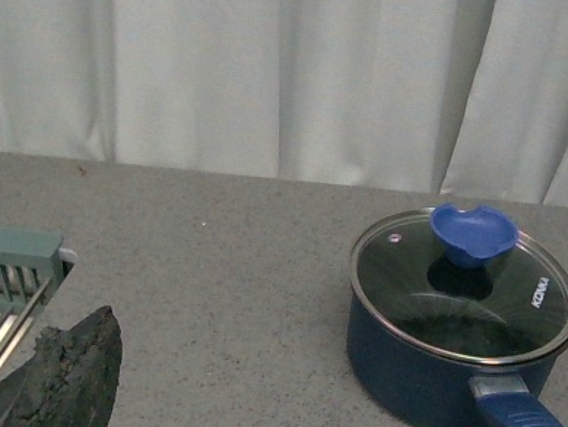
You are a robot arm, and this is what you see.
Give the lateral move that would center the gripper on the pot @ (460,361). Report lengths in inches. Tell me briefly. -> Close to 3.5 inches right.
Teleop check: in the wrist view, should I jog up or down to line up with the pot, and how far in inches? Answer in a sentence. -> It's 7.7 inches down.
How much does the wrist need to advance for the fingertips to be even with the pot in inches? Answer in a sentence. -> I'd say 7.8 inches.
